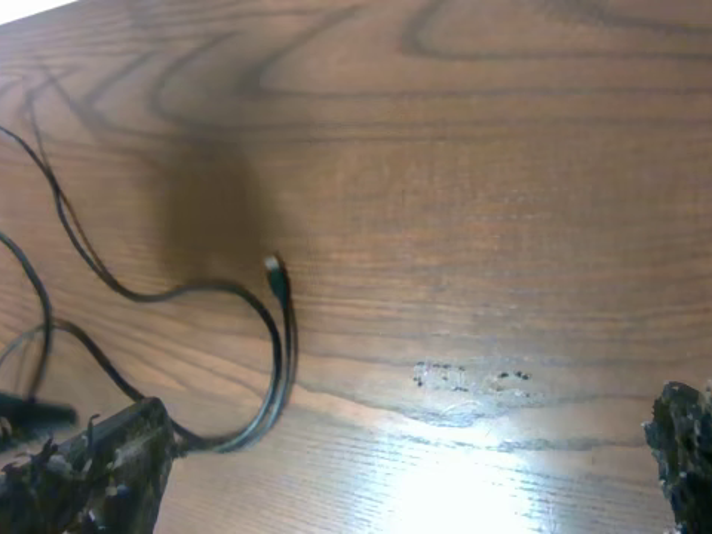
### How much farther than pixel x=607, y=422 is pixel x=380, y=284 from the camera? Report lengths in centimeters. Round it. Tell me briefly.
Around 7 cm, I think.

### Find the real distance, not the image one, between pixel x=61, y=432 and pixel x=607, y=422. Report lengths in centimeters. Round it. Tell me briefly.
Best guess: 33 cm.

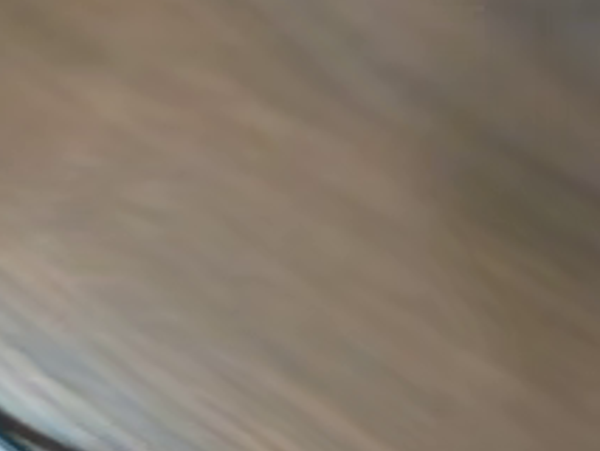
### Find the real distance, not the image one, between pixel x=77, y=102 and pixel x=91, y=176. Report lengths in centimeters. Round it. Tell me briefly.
Best guess: 2 cm.

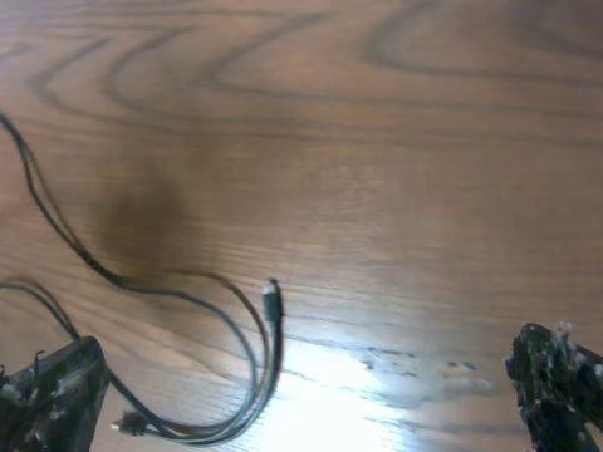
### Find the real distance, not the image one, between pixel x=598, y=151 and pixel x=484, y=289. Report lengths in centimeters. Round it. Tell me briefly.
Best guess: 10 cm.

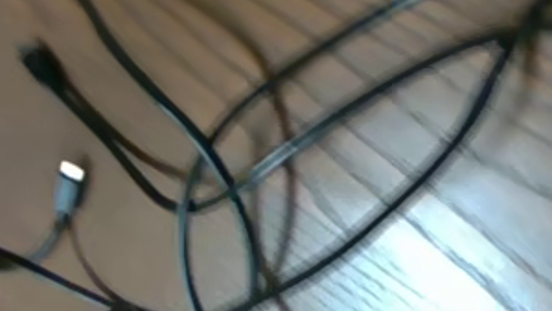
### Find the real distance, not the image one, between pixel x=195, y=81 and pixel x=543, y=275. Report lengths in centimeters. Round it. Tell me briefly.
Best guess: 15 cm.

